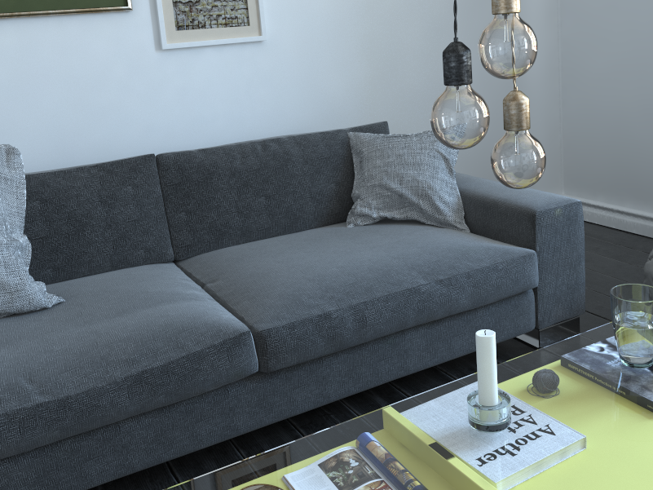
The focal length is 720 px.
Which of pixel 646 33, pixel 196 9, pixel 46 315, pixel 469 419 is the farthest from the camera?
pixel 646 33

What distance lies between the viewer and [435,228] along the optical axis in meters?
2.54

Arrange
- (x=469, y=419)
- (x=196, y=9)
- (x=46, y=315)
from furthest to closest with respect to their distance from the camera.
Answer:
(x=196, y=9) > (x=46, y=315) > (x=469, y=419)

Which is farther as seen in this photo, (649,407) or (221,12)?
(649,407)

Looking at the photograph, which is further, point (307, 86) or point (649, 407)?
point (649, 407)

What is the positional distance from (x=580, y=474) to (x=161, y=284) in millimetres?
9833

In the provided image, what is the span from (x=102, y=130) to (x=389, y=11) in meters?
1.36

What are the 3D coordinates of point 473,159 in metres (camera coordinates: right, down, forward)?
(0.74, -0.43, 3.54)

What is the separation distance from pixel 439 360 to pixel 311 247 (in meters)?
0.56

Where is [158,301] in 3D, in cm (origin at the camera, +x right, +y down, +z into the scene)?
(-47, 15, 206)

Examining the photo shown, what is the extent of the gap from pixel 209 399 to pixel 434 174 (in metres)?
1.15

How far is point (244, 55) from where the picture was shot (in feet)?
9.47

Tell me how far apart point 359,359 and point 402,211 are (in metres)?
0.73

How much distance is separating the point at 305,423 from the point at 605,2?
2.50 metres

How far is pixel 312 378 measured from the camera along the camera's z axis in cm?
199

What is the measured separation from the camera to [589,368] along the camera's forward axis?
36.5 ft

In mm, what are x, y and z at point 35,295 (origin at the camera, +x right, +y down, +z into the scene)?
(-795, 134, 2035)

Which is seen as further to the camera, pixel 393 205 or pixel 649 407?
pixel 649 407

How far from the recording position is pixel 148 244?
8.00 ft

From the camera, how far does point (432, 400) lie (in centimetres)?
1183

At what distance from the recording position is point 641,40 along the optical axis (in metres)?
3.19

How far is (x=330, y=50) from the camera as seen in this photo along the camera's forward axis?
10.0 ft

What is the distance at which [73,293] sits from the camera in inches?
85.8
